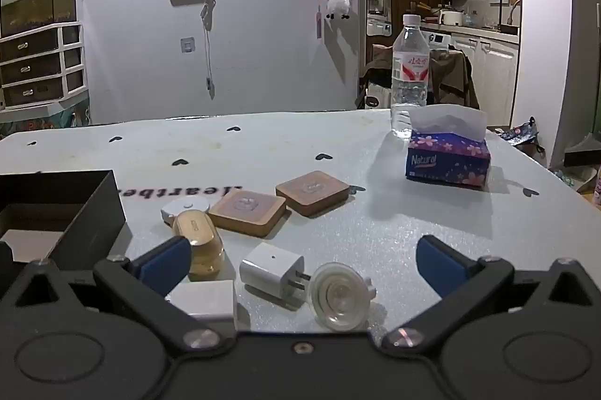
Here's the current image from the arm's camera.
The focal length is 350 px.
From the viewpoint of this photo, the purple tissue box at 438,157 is 45.6 cm away.
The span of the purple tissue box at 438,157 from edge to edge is 6.9 cm.
